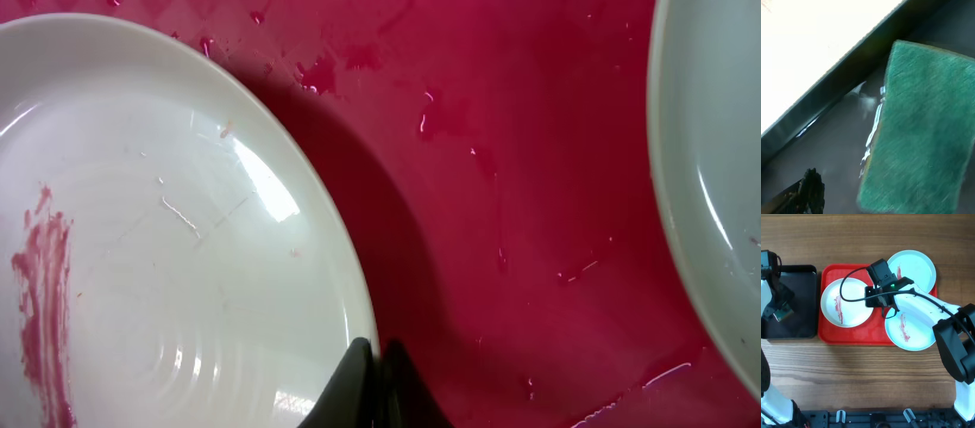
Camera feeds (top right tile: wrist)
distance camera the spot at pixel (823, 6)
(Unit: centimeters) around 14.0 centimeters
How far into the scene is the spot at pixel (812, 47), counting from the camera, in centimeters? around 14.5 centimeters
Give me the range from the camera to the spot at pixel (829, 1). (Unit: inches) around 5.4 inches
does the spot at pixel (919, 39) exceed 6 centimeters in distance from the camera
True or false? true
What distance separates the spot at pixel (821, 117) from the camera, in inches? around 5.9 inches
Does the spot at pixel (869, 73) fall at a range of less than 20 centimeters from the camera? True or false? true
